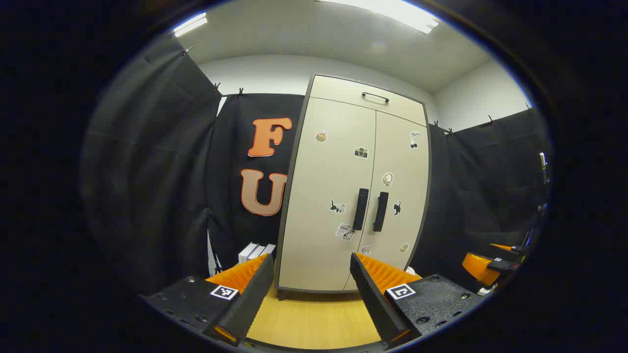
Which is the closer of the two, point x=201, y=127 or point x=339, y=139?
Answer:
Point x=339, y=139 is in front.
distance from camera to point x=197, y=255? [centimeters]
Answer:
72.0 cm, roughly.
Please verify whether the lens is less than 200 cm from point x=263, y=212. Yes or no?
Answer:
yes
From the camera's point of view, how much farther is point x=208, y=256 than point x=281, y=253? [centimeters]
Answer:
By about 36.5 cm.
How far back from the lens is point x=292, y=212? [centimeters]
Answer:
Close to 47.0 cm.
